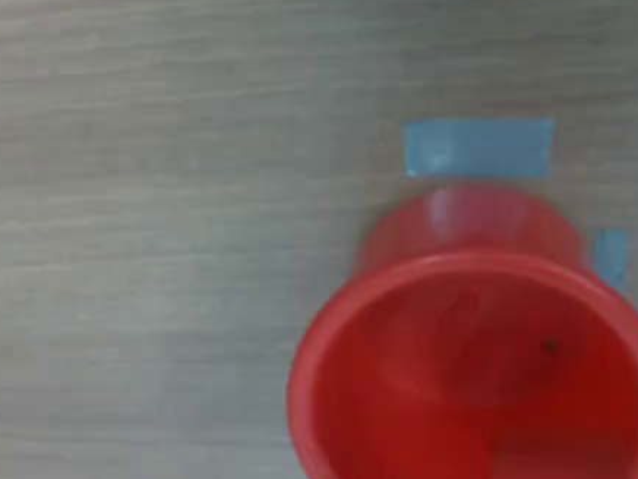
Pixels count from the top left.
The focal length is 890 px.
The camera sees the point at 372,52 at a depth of 261 millimeters.
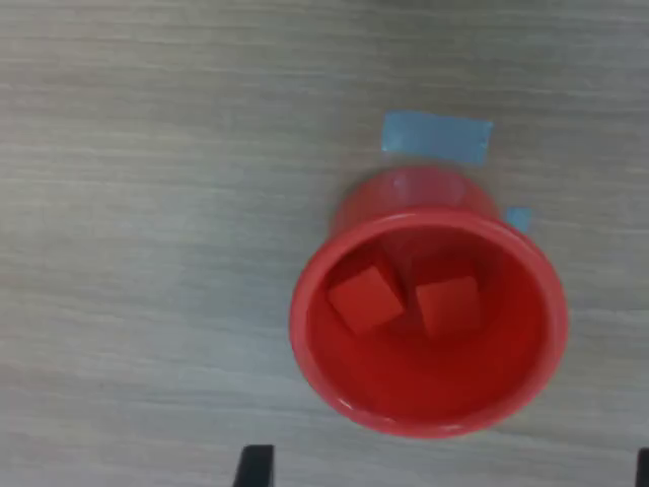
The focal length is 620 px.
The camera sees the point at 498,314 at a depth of 257 millimeters.
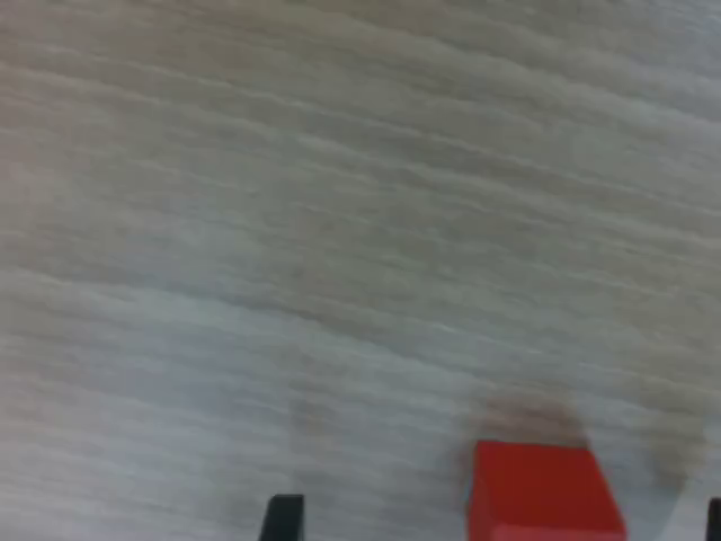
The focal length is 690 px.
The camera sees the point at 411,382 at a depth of 149 millimeters.
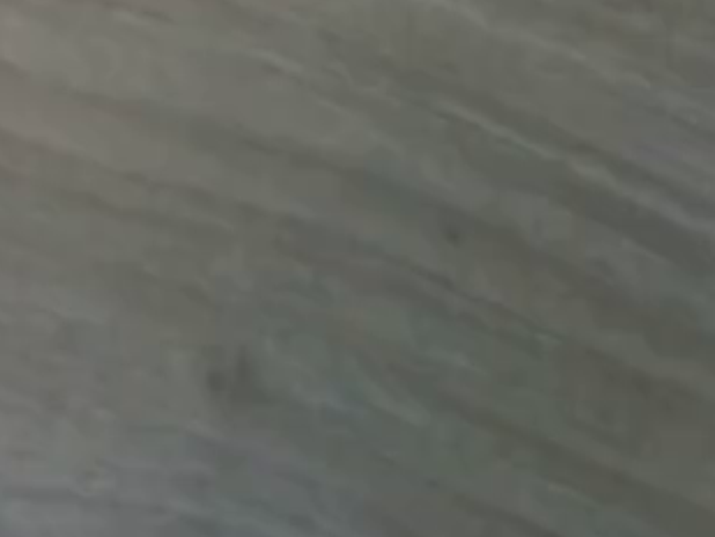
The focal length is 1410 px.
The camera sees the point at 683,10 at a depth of 152 millimeters.
